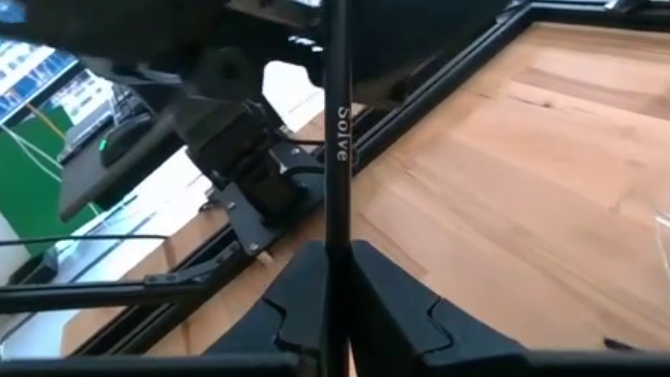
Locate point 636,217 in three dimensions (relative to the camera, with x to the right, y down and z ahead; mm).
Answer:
(202, 19, 329)

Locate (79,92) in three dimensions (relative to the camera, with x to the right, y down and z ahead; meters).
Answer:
(-1.647, -0.620, 2.844)

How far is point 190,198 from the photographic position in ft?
2.294

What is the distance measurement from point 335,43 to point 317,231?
40.2cm

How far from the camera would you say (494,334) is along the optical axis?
0.219ft

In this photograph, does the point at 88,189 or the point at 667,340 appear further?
the point at 88,189

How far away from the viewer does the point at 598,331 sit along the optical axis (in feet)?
0.955

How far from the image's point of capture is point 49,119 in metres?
2.657

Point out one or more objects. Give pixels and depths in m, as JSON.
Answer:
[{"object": "thin dark makeup brush", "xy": [335, 91], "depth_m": 0.095}]

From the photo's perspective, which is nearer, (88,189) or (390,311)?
(390,311)

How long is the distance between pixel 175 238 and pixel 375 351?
59.7cm

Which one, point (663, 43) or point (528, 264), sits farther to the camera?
point (663, 43)

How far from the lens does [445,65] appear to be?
556 mm

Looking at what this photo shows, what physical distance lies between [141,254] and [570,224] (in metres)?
0.550

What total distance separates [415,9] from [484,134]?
0.349 m

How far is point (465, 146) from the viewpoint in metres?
0.466

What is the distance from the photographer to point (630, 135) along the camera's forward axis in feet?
1.239

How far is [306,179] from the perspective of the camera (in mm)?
528
